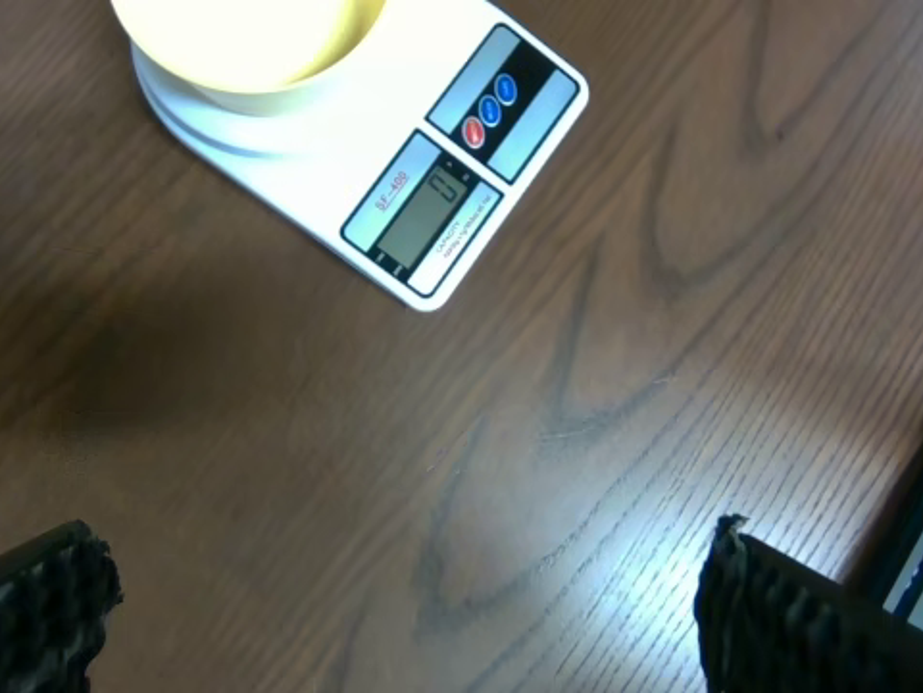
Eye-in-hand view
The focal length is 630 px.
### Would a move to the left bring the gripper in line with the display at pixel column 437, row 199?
No.

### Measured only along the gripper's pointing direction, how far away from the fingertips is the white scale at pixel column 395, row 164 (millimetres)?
246mm.

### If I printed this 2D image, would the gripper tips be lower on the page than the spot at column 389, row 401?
Yes.

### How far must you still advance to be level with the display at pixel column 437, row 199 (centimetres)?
24.0cm.

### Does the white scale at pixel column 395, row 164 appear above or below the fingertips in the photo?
Above.

